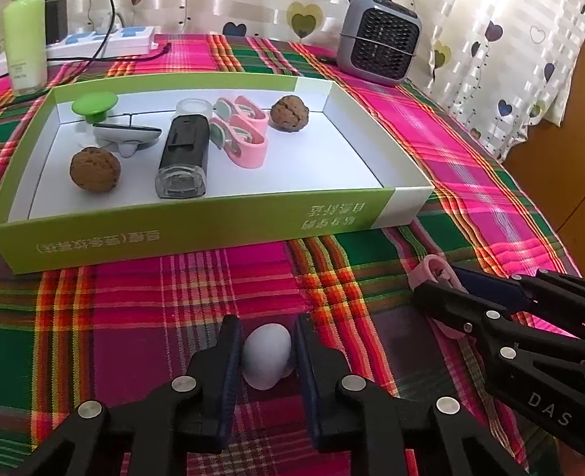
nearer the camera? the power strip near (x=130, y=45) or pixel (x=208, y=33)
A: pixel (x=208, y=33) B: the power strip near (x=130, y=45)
B: the power strip near (x=130, y=45)
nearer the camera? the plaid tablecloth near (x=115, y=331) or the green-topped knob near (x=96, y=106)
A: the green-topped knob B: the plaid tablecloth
B: the plaid tablecloth
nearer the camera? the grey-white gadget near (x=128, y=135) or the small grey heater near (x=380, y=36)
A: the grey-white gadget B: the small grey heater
A: the grey-white gadget
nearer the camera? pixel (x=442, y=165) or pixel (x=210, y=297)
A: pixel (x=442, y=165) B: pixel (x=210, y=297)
B: pixel (x=210, y=297)
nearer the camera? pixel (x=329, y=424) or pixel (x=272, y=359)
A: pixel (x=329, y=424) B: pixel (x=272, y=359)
A: pixel (x=329, y=424)
